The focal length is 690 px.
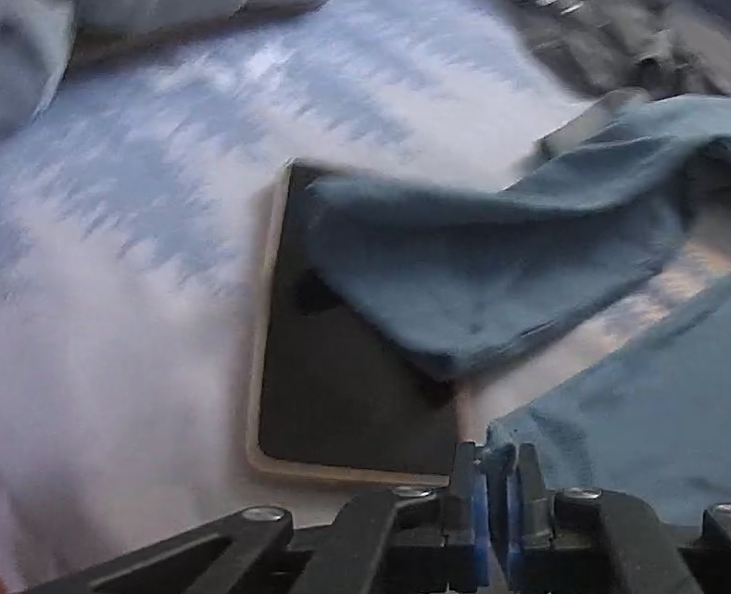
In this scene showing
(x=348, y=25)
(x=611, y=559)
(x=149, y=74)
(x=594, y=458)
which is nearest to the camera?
(x=611, y=559)

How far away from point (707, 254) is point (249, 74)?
11.35 inches

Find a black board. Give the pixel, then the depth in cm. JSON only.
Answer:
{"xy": [345, 385], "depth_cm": 24.8}

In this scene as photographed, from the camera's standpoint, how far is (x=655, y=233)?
0.347 m

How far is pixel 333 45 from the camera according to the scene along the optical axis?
1.421 feet

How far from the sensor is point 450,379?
10.05 inches

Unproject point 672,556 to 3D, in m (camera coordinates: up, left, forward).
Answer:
(-0.033, -0.037, 0.076)

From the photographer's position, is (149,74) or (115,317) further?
(149,74)

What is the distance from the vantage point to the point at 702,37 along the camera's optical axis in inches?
27.27

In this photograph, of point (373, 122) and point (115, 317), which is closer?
point (115, 317)

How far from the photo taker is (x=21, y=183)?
28.5 cm

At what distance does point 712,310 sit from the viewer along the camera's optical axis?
325 millimetres

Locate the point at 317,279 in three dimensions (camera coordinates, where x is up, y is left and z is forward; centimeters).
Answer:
(0.7, 1.9, 27.8)

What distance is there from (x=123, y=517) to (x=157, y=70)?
0.841ft

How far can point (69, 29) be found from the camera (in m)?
0.294

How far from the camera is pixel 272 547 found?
3.51 inches

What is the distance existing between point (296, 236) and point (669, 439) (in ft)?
0.582

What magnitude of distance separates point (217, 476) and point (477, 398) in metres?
0.104
